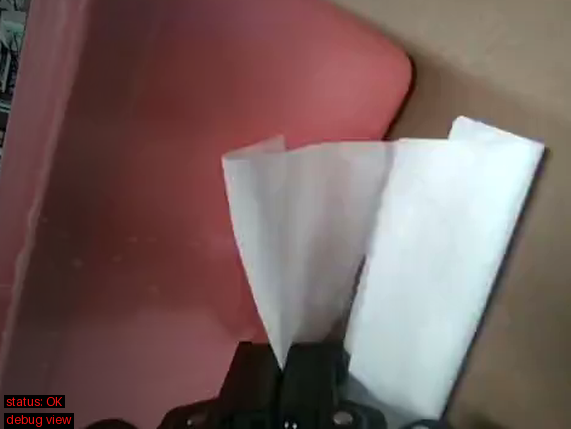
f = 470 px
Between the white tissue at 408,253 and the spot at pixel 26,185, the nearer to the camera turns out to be the white tissue at 408,253.
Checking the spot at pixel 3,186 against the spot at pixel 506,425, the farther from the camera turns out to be the spot at pixel 3,186.
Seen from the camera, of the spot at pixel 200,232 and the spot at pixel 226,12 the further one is the spot at pixel 200,232.
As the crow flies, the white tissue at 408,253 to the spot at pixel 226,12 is 86 mm.
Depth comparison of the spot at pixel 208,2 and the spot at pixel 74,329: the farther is the spot at pixel 74,329.
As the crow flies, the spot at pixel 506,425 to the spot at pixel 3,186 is 358 mm.
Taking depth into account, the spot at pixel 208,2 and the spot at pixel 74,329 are 104 mm apart.
